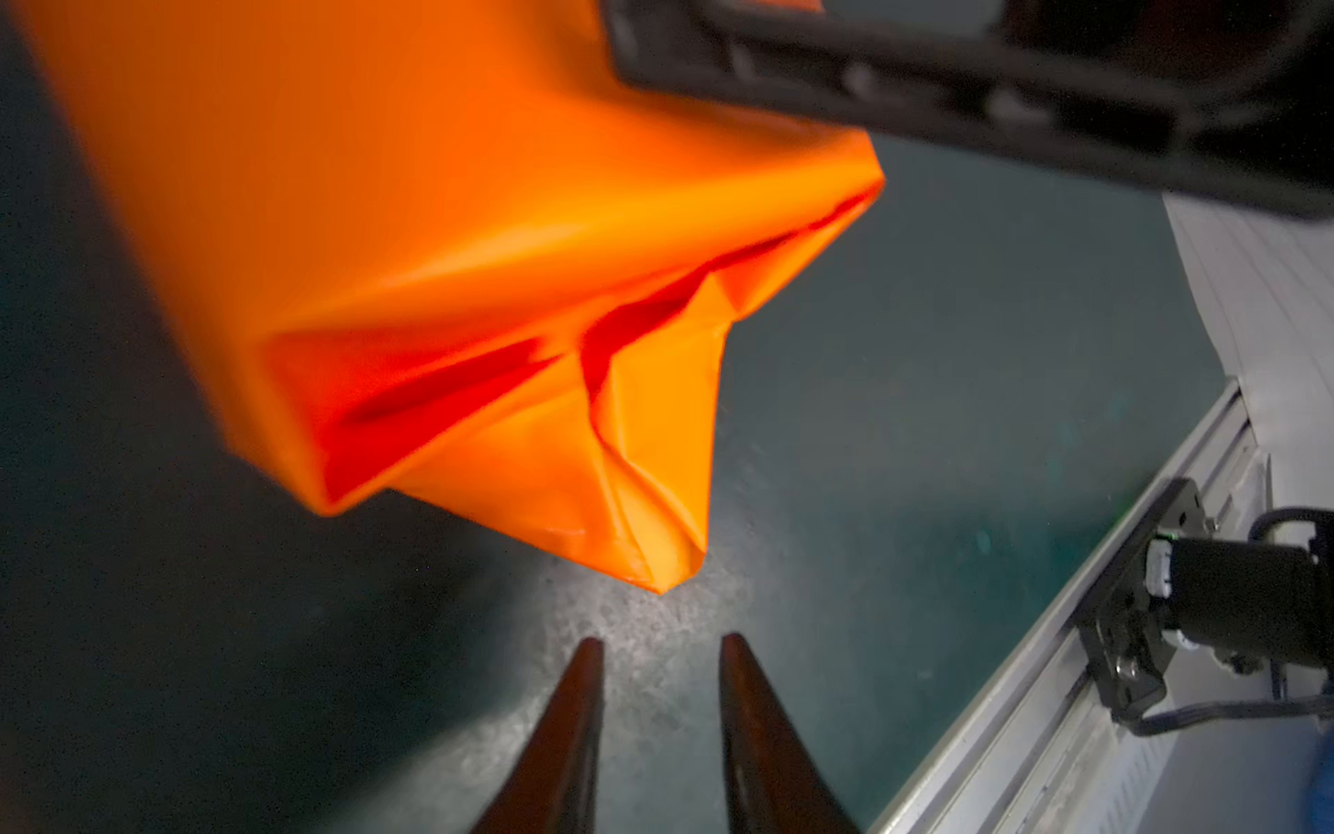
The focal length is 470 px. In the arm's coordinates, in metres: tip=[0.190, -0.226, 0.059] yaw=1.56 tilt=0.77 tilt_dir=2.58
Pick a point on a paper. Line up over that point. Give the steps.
Paper: pixel (433, 216)
Going straight down, the gripper lands at: (577, 616)
Error right in the image ≈ -0.047 m
Error up in the image ≈ 0.066 m
Image right, in the arm's axes = (cos(yaw), sin(yaw)) = (cos(1.56), sin(1.56)) = (0.011, 1.000)
Image up, in the arm's axes = (-sin(yaw), cos(yaw)) = (-1.000, 0.011)
Move = error right · image right + error up · image up = -0.047 · (0.011, 1.000) + 0.066 · (-1.000, 0.011) = (-0.067, -0.046) m
New position = tip + move = (0.190, -0.226) + (-0.067, -0.046) = (0.123, -0.272) m
Distance to move = √((-0.067)² + (-0.046)²) = 0.081 m
Already lined up (within 0.02 m)? 0.081 ≥ 0.02, so no
